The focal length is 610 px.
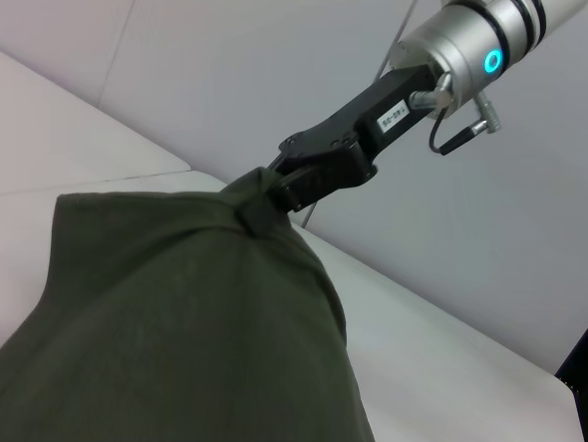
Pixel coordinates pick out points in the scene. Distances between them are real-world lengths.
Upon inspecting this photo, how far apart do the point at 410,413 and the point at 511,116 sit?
40.3cm

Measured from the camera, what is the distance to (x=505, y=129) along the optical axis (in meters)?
0.75

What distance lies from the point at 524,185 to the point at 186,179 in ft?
1.43

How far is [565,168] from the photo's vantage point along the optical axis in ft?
2.41

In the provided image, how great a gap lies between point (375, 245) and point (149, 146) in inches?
14.16

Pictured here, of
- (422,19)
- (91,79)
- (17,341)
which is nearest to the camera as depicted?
(17,341)

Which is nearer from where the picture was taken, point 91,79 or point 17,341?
point 17,341

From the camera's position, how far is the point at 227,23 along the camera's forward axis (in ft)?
2.81

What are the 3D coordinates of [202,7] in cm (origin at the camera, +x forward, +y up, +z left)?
(86.5, 30.1, 12.9)

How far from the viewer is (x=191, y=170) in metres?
0.92

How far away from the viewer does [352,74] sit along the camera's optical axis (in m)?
0.81

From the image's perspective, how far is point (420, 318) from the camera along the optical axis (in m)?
0.74

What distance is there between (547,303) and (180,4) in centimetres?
64.2

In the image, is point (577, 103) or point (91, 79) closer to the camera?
point (577, 103)

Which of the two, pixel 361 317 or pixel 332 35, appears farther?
pixel 332 35

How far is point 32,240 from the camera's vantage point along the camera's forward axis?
501 millimetres

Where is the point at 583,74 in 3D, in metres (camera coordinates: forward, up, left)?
(0.712, 0.169, -0.334)

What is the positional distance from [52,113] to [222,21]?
0.27m

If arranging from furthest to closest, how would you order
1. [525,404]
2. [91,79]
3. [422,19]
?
1. [91,79]
2. [422,19]
3. [525,404]

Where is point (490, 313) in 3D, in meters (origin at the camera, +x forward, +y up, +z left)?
(0.795, -0.121, -0.256)

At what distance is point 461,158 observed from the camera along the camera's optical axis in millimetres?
773

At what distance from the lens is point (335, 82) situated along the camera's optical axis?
0.81m

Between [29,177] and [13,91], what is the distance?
291 mm
